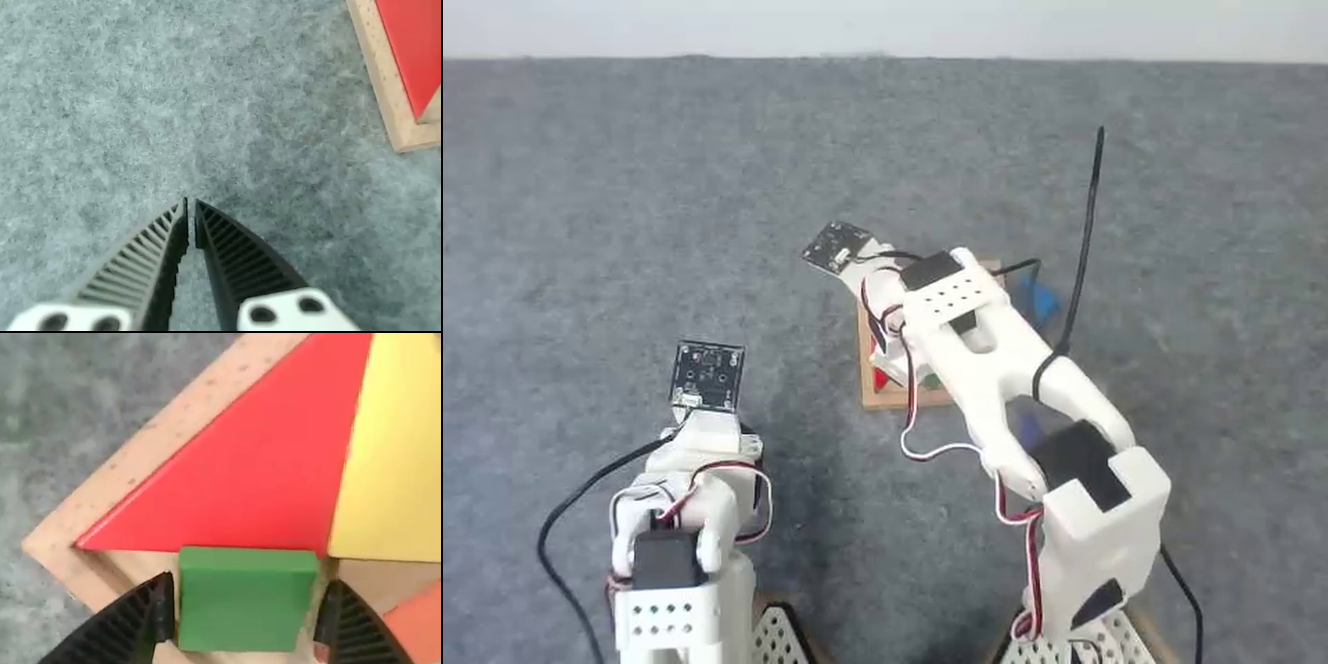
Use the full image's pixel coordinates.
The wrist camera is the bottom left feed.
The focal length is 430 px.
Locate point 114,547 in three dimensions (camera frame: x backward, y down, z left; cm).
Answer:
(-11.7, 1.3, 2.9)

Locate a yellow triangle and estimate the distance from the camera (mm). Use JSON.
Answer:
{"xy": [409, 463], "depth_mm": 112}

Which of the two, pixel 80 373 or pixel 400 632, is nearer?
pixel 80 373

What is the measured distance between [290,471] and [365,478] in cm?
1.9

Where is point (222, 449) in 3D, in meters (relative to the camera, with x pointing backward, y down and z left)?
(-0.108, -0.012, 0.000)

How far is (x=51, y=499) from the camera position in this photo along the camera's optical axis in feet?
0.394

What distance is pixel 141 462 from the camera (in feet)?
0.360

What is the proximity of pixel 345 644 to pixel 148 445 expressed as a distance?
0.216ft

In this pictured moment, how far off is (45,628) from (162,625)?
0.158ft

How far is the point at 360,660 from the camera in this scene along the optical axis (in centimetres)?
9.2

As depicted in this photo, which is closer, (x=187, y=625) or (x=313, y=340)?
(x=313, y=340)

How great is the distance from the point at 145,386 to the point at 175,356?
0.011 meters

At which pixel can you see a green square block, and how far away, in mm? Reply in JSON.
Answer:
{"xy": [247, 598], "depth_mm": 118}

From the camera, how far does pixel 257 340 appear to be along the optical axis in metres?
0.102

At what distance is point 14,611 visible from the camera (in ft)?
0.432

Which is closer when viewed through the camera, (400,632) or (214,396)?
(214,396)

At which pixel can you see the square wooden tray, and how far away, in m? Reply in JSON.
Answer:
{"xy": [183, 434], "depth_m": 0.108}

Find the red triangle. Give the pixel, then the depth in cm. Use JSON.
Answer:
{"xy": [267, 454], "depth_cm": 10.9}

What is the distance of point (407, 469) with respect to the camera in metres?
0.112

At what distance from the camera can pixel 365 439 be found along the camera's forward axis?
109mm

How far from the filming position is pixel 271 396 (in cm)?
10.5
